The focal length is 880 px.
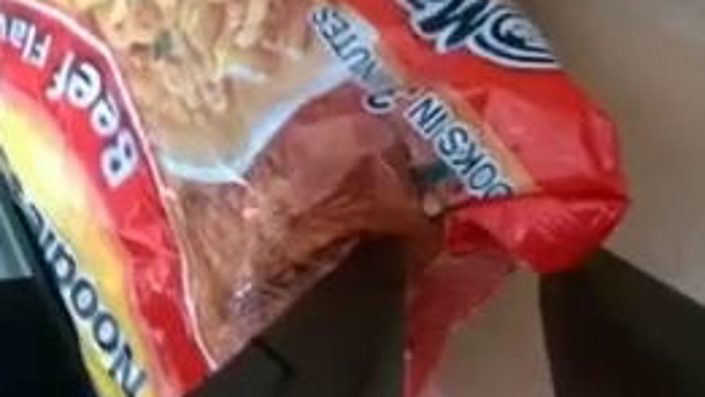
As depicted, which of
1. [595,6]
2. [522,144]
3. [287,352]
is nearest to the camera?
[287,352]

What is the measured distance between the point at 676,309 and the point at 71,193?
3.84 inches

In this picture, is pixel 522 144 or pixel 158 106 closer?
pixel 522 144

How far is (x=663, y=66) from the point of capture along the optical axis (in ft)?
0.378

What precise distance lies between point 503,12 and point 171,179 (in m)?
0.053

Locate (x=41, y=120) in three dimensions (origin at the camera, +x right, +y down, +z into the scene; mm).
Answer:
(-52, -13, 146)

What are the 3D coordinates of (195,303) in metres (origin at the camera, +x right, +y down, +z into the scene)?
(-0.022, 0.014, 0.124)

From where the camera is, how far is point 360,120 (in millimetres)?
103

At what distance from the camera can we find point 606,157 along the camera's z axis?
0.093 meters

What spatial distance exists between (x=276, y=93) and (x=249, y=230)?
0.018m

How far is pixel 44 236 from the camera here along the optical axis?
6.03 inches

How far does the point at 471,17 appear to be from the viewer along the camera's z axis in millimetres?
103

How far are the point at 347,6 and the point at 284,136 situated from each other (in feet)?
0.059

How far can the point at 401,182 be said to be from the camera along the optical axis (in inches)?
3.94

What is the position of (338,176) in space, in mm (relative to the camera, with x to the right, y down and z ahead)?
(-2, -3, 104)

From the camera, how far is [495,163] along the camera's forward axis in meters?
0.095

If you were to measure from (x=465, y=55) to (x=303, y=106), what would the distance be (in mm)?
21

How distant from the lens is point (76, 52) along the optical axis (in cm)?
13.8

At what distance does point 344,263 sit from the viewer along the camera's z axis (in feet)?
0.313

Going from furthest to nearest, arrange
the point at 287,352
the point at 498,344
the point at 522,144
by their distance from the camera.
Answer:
the point at 498,344 > the point at 522,144 > the point at 287,352

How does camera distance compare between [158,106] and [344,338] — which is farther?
[158,106]

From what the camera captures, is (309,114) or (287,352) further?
(309,114)

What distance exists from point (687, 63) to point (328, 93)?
0.048m
